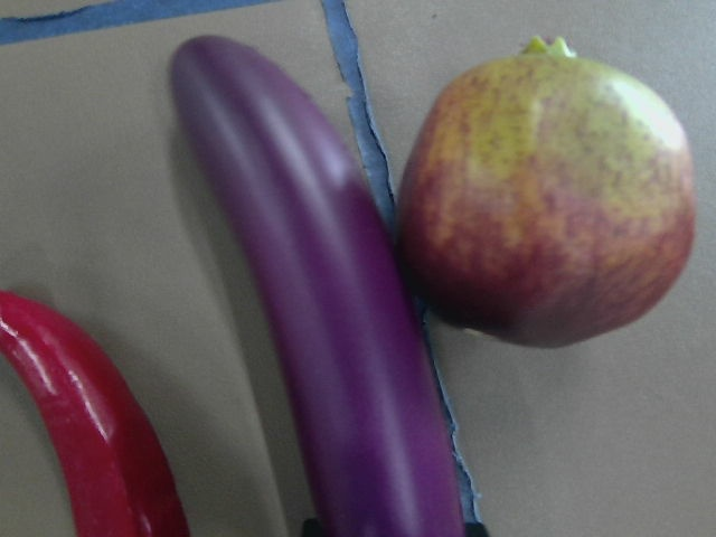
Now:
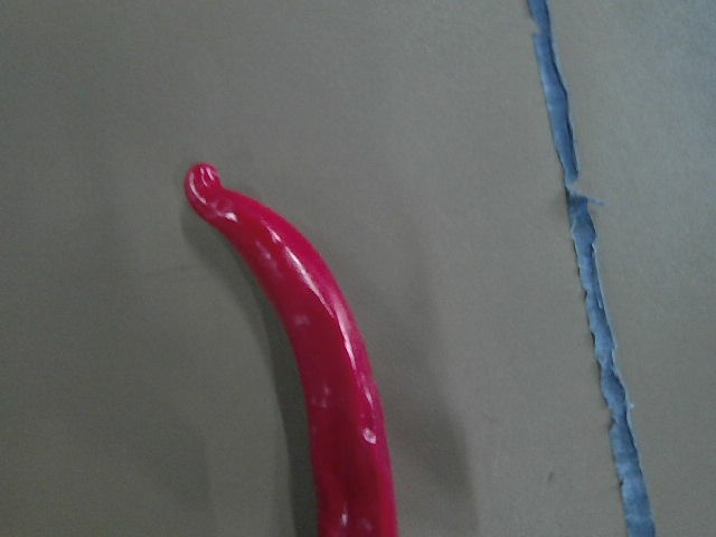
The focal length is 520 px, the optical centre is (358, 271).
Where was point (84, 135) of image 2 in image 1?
out of view
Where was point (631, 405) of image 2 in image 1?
[478, 489]
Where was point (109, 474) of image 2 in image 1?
out of view
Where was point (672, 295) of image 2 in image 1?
[514, 361]
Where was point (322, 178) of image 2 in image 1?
[121, 267]
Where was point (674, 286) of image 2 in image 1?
[515, 351]
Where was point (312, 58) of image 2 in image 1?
[109, 140]
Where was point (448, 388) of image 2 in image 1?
[270, 491]
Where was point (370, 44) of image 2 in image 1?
[172, 120]
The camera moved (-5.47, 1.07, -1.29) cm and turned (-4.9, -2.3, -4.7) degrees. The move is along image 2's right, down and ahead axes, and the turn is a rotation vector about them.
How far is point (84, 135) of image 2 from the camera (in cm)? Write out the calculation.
Same point in image 1: out of view, so can't triangulate
Depth ≈ 17.5 cm
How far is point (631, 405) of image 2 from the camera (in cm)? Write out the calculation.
Same point in image 1: (478, 489)
Lens distortion: small
Without the rotation = (478, 489) rotated by (4.9, 2.3, 4.7) degrees = (480, 450)
Disparity in x = 480 - 631 = -151 px
Pixels from centre = 480 - 358 = 122 px
Depth = (focal length × move right - pixels from centre × move ahead) / disparity = (520 × (-5.47) - 122 × (-1.29)) / (-151) = (-2844.4 - (-157.38)) / (-151) = -2687.02 / (-151) = 17.8 cm
